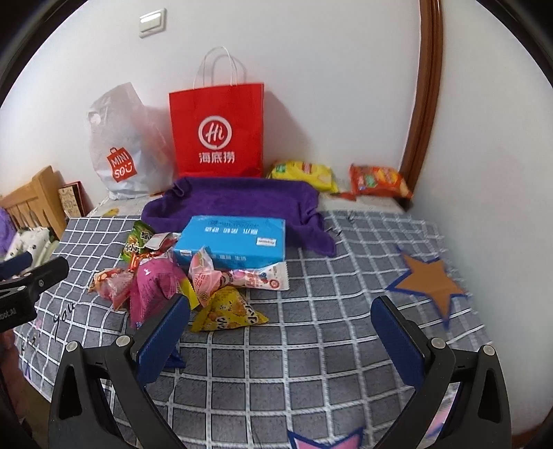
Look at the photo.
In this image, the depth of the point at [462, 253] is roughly 0.378 meters.
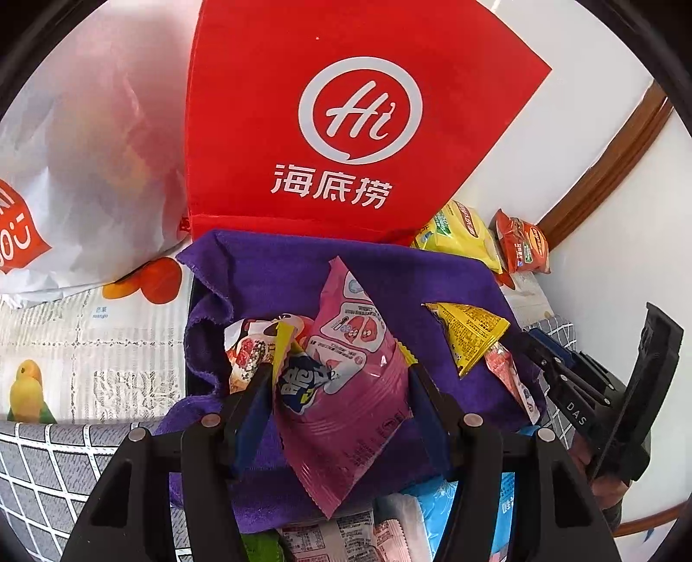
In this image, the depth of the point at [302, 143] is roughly 0.154 meters.
